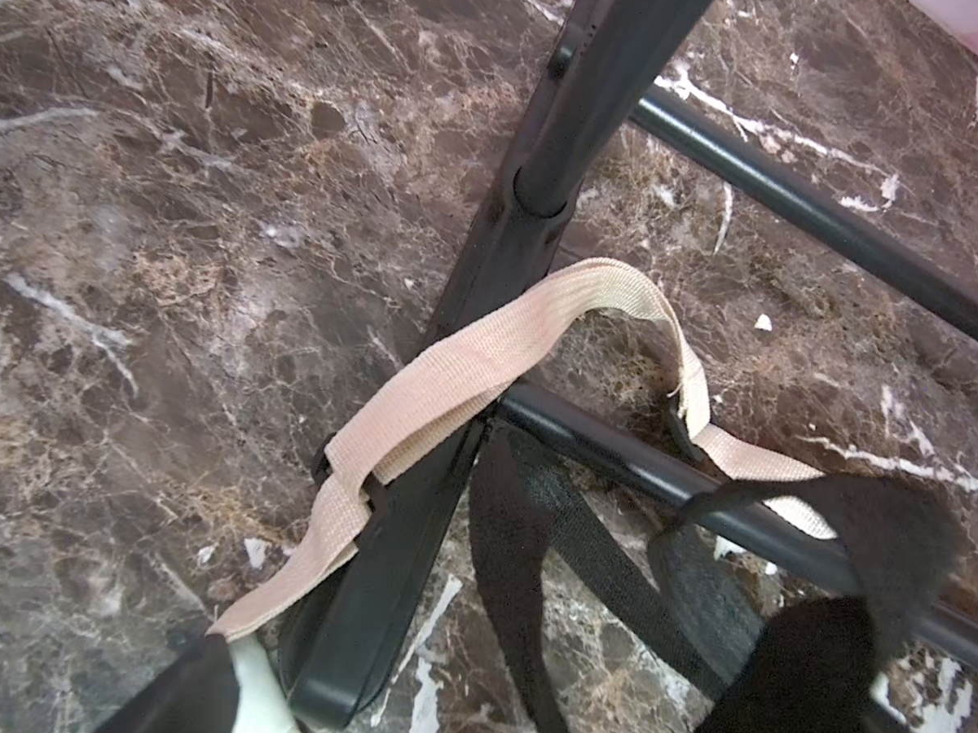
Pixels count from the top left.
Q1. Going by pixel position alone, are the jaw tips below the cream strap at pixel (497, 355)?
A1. Yes.

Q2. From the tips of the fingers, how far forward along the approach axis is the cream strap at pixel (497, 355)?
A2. About 12.1 cm, forward only.

